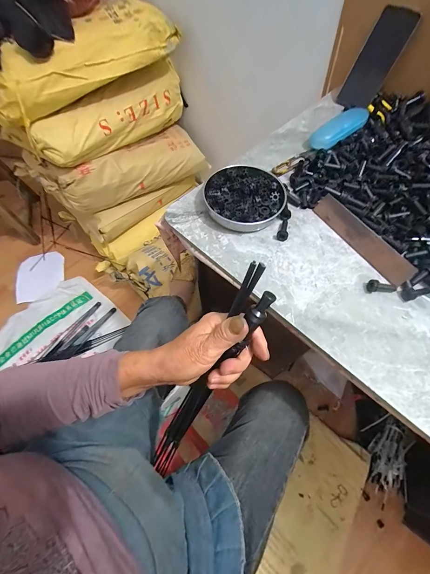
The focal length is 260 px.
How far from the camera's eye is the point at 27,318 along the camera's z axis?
1.279 m

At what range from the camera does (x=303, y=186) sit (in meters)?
0.474

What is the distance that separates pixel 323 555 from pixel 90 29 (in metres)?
1.834

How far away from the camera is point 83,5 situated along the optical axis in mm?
818

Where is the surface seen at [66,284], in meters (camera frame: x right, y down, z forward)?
(-0.742, -0.013, 1.297)

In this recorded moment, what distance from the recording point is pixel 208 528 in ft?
1.235

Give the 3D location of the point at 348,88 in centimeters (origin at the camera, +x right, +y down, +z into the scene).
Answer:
(31.5, -46.9, 61.2)

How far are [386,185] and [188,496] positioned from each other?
2.022ft

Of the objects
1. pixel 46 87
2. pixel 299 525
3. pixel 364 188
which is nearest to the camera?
pixel 364 188

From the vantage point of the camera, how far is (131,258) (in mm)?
1159

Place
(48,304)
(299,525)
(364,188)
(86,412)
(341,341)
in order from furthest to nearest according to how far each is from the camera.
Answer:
(48,304) > (299,525) > (364,188) > (341,341) > (86,412)

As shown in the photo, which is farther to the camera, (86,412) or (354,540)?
(354,540)

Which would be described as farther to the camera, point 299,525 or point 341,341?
point 299,525

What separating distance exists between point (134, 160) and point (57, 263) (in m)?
0.795

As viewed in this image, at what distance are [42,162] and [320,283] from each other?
3.795 ft

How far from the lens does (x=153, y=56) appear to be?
0.889 meters

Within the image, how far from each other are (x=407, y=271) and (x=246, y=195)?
27.5cm

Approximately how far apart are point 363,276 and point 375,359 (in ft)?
0.414

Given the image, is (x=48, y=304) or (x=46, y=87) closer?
(x=46, y=87)

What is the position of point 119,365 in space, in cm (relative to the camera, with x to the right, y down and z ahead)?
(-10.5, 8.6, 28.5)

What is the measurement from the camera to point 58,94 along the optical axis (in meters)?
0.814

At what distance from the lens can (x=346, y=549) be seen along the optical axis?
85.2 centimetres

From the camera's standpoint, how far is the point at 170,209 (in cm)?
46.7
